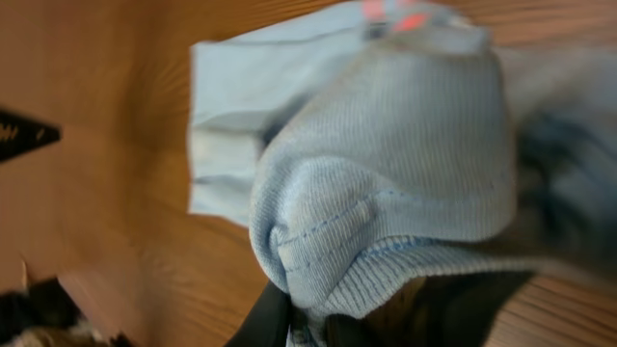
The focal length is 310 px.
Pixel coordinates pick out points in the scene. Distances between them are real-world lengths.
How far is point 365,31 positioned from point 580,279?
7.75 inches

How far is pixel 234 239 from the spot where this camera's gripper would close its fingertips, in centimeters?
26.4

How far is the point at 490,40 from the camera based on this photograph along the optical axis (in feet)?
0.597

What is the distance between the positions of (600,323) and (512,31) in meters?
0.163

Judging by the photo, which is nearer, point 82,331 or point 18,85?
point 82,331

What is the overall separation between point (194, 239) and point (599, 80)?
39.5 cm

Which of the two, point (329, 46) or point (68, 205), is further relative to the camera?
point (68, 205)

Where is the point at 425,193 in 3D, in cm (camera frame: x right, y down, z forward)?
(3.6, 0.6, 9.3)

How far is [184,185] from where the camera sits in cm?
39.8

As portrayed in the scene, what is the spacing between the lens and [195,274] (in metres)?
0.400

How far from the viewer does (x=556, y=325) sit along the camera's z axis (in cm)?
17.3

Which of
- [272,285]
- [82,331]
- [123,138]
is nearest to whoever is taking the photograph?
[272,285]

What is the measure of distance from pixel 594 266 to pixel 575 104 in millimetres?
82

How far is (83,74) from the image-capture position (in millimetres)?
584

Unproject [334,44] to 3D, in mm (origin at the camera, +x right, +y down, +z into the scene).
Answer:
(21, -96, 235)

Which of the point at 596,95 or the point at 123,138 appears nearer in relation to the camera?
the point at 596,95

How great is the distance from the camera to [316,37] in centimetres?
24.4

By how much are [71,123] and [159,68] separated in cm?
37.3

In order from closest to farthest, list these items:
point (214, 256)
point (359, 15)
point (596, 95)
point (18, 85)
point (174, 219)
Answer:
point (596, 95)
point (359, 15)
point (214, 256)
point (174, 219)
point (18, 85)

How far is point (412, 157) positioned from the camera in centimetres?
9.3

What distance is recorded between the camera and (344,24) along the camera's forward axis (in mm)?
232

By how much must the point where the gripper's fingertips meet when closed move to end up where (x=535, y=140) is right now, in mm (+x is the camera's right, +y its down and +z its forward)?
(122, -52, 69)

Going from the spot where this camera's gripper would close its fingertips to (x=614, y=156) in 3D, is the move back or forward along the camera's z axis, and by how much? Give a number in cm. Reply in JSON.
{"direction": "forward", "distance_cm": 5.0}

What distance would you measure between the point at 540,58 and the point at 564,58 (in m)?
0.010

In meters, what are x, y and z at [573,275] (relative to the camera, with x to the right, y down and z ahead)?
(0.143, 0.055, 0.165)

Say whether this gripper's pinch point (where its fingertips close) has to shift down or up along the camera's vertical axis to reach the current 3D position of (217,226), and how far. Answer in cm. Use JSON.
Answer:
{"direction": "down", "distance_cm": 2.7}

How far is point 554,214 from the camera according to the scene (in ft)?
0.521
